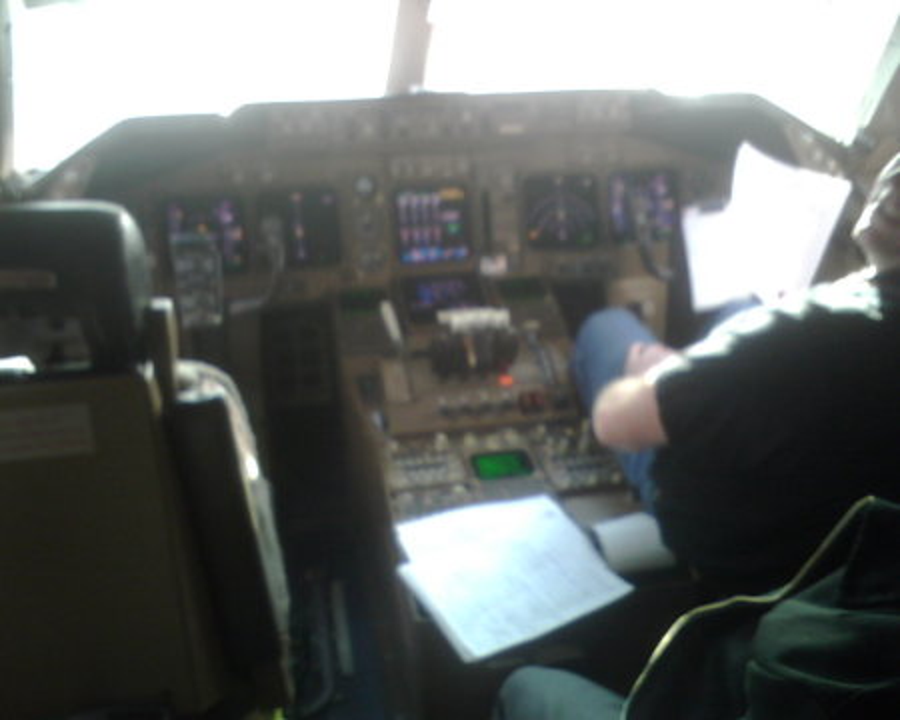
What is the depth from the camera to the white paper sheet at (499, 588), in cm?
143.0
